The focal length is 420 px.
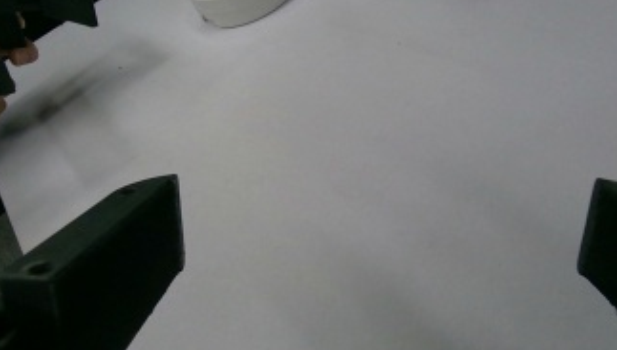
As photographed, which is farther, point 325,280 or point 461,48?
point 461,48

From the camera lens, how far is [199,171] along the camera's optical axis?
0.866 feet

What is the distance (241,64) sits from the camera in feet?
1.054

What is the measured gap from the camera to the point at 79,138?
34.2 centimetres

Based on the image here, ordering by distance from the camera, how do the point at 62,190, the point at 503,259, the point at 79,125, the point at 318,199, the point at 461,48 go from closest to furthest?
the point at 503,259
the point at 318,199
the point at 461,48
the point at 62,190
the point at 79,125

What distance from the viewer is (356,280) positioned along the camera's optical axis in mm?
183

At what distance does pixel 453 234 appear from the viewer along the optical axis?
179mm

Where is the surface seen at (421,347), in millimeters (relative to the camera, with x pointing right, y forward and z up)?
(43, 158, -65)

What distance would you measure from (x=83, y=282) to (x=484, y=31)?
0.252 meters

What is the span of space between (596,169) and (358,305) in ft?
0.388

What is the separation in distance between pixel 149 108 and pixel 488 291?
0.276 metres

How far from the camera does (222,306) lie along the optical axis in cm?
20.1

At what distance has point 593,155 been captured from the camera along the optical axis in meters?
0.174

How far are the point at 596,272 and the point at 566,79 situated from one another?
15.7cm

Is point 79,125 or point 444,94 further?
point 79,125

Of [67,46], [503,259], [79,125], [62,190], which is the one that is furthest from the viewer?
[67,46]

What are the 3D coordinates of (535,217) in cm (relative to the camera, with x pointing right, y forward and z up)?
(9.6, 16.9, -1.8)

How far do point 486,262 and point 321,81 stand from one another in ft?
0.521

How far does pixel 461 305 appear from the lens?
0.161 meters

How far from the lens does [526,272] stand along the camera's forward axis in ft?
0.518

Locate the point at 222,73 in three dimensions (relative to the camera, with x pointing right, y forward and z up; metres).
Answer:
(-0.066, 0.323, 0.078)

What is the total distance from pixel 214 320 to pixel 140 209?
0.133 metres
